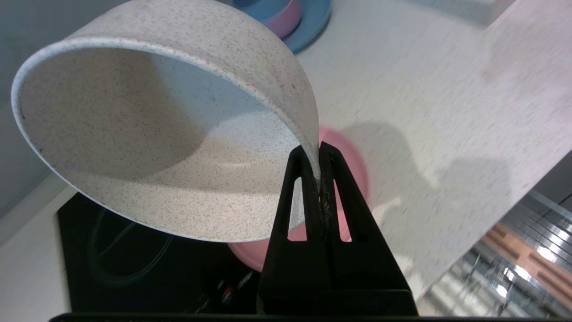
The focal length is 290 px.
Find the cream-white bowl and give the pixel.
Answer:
(147, 133)

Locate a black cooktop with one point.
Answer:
(134,269)

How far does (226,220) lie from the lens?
0.670 ft

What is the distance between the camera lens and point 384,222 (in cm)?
36.4

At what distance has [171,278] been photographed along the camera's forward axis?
1.390 ft

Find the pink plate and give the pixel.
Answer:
(353, 161)
